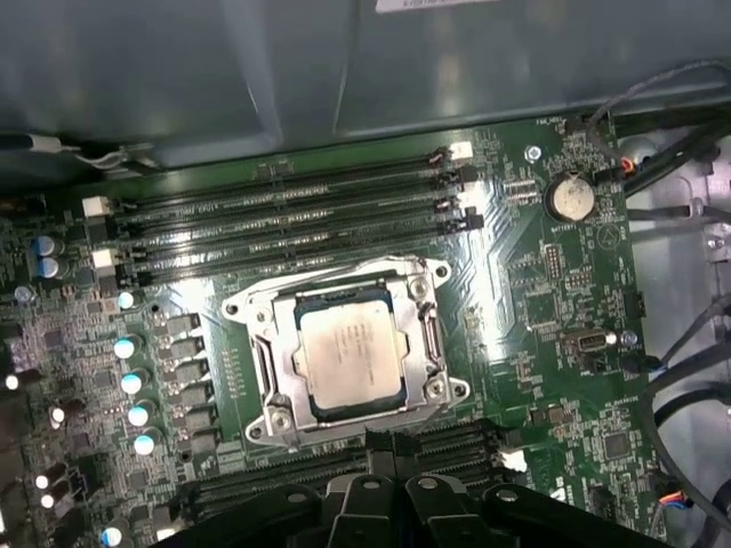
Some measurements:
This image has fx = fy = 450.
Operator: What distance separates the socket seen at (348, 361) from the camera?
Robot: 19.9 cm.
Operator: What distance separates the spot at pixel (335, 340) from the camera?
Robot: 19.8 cm.
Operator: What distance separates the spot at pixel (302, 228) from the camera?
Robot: 20.1 cm.
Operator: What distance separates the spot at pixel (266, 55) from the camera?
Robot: 11.3 cm.
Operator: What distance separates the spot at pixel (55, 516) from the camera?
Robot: 19.5 cm.
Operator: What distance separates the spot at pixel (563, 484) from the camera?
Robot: 22.2 cm.
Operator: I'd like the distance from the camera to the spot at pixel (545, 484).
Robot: 22.1 cm.
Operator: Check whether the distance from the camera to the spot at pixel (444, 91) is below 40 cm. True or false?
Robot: True.
